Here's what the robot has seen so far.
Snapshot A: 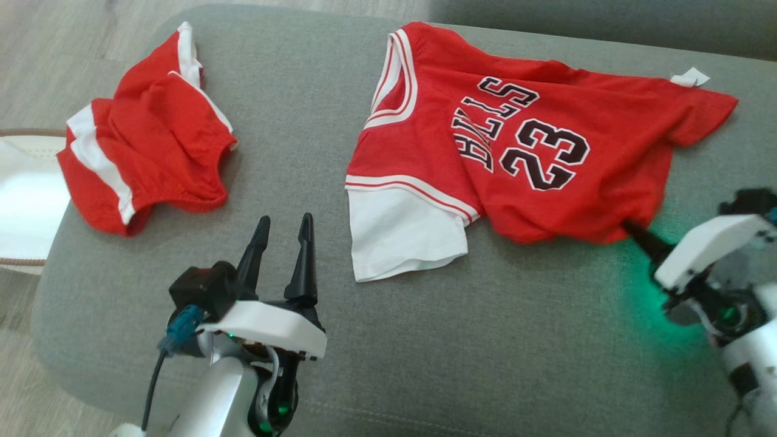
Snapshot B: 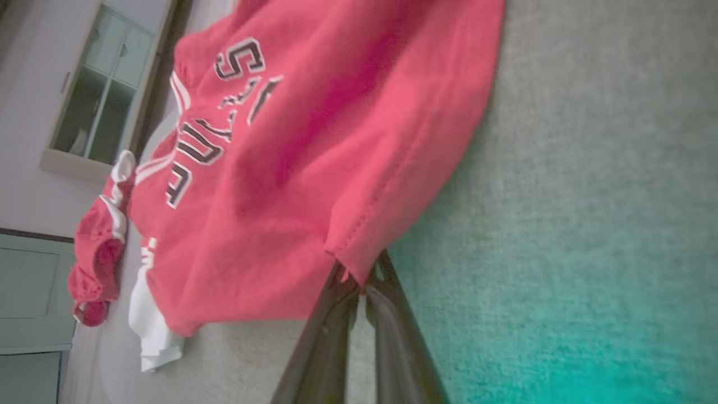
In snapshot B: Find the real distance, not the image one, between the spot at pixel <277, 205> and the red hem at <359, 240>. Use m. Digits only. 0.042
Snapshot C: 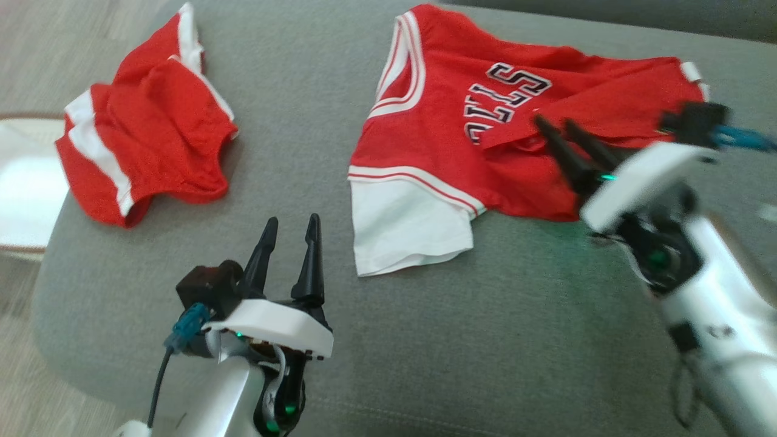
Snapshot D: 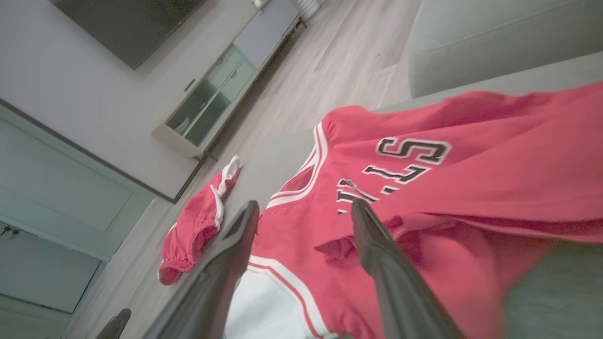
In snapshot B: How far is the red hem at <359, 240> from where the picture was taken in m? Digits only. 0.085
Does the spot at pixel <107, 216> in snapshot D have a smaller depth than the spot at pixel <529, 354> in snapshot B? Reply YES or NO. NO
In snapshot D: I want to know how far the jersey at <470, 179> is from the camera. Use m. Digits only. 0.145
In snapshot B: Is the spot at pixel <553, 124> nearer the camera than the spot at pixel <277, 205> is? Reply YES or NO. YES
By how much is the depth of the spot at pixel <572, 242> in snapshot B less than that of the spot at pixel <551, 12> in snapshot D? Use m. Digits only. 0.193
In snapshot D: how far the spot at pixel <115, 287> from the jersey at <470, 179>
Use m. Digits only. 2.758
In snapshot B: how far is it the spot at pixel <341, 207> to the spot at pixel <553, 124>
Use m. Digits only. 0.072
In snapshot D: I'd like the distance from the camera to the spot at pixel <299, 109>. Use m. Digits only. 1.488
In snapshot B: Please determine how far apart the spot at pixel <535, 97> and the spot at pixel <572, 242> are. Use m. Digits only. 0.049
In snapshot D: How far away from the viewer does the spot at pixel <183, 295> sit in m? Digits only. 0.064
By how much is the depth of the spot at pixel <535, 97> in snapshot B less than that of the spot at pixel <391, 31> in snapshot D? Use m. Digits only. 1.180
